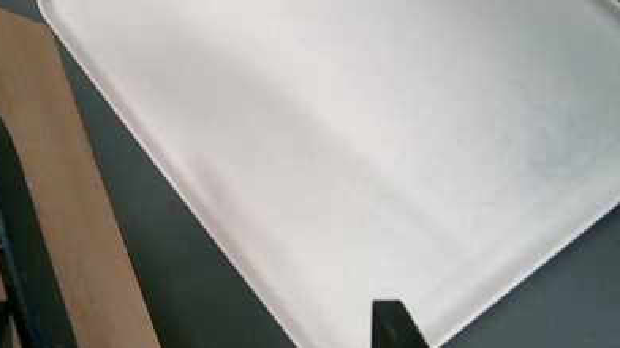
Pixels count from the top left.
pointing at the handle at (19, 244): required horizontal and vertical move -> Left by 1.6 inches and up by 0.7 inches
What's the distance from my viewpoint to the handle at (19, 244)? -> Approx. 6.0 inches
